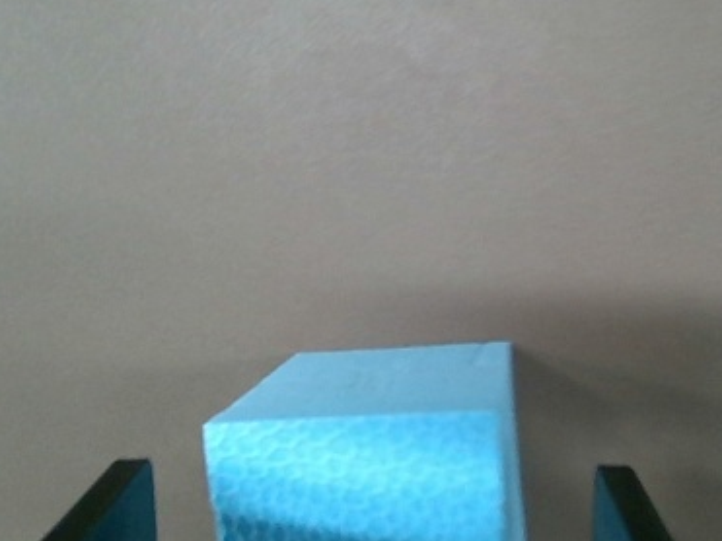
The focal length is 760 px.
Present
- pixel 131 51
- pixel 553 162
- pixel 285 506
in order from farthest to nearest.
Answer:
pixel 131 51, pixel 553 162, pixel 285 506

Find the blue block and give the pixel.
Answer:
[370, 504]

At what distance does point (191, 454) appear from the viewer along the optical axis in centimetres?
22.6

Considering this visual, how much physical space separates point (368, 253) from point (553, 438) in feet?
0.23

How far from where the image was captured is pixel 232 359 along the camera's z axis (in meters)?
0.22

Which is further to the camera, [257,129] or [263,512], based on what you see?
[257,129]

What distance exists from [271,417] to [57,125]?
12.5 cm

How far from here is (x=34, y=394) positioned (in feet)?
0.77

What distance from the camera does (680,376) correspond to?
19.4 centimetres

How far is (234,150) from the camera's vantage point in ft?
0.70

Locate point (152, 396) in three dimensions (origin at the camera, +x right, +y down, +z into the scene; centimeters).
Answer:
(-5.9, 3.6, 22.6)

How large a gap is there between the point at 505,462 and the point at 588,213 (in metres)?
0.08

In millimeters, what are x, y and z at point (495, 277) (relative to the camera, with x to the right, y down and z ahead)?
(36, 2, 201)

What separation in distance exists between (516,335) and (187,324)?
3.65 inches

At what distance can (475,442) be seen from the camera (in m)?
0.14

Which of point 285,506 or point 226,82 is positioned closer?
point 285,506

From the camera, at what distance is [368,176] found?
205 mm

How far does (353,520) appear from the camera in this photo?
143 mm
